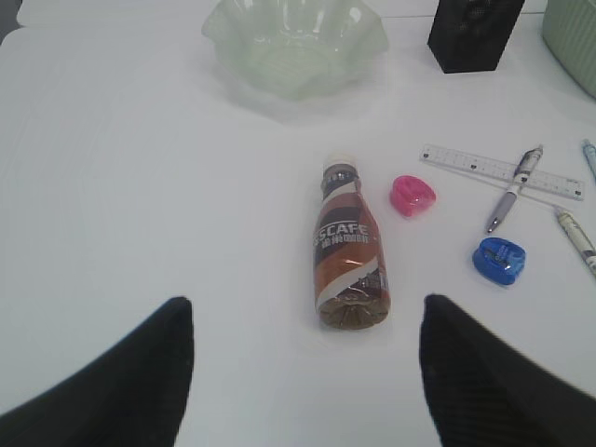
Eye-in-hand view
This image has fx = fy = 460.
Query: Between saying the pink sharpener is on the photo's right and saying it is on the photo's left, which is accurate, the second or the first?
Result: The first
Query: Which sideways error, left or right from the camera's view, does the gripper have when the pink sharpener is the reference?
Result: Left
